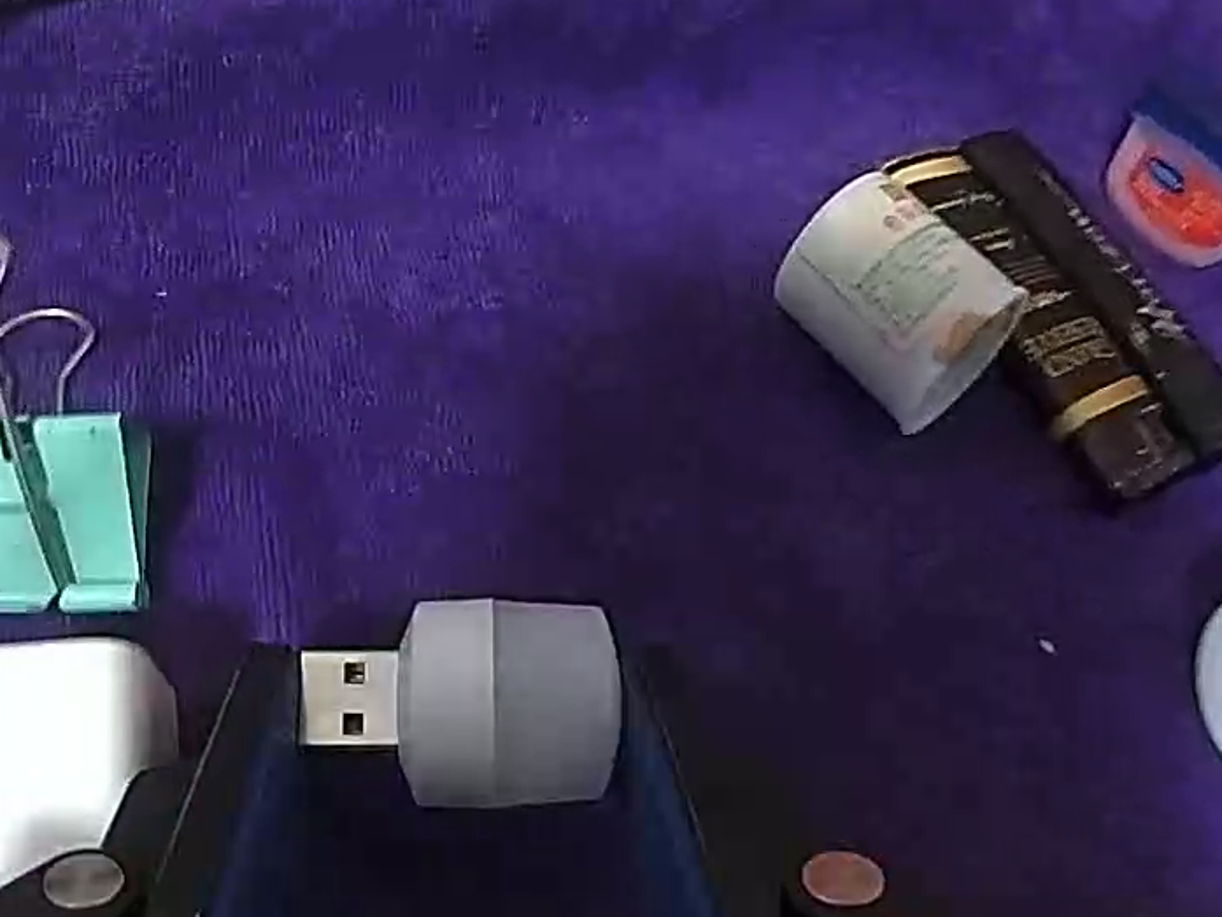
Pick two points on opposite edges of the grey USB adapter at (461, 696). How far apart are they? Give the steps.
Real size ≈ 2.2 cm
Endpoints: (461, 602), (461, 807)
Apparent size = 807 - 602 = 205 px
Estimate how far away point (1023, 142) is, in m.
0.193
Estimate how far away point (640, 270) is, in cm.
17.7
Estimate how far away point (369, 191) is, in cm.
18.0
